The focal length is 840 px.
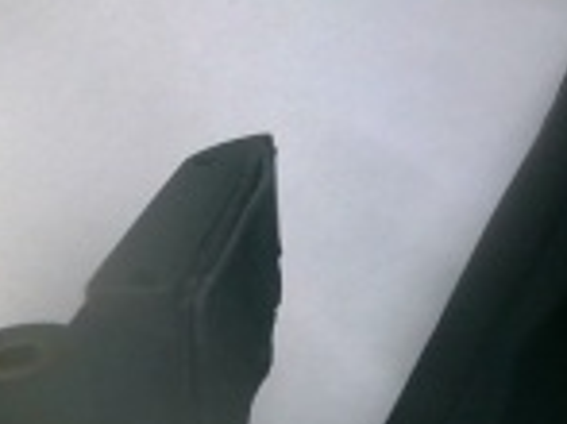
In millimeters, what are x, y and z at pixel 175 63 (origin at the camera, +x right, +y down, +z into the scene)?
(-19, -28, 158)

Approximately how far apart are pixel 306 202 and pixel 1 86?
0.06 metres

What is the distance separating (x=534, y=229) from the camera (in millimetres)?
124

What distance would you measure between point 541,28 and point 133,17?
7.8 centimetres

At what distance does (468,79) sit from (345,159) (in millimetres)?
27

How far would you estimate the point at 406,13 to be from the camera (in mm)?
153

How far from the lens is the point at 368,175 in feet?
0.46

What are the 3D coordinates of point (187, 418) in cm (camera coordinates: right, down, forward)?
(-0.7, 1.6, 7.1)

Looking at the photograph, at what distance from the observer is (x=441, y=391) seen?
0.12 m

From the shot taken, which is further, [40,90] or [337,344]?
[40,90]

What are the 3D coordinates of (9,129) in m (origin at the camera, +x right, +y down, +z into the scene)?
(-0.048, -0.015, 0.158)

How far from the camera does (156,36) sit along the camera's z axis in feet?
0.53

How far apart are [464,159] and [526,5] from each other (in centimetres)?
3.5

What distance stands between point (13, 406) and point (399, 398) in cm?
6.8

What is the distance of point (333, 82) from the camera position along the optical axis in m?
0.15

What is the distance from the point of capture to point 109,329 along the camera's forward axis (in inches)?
2.76

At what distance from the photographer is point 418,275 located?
0.429ft

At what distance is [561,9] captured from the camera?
147 millimetres

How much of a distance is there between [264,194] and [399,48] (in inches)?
2.80
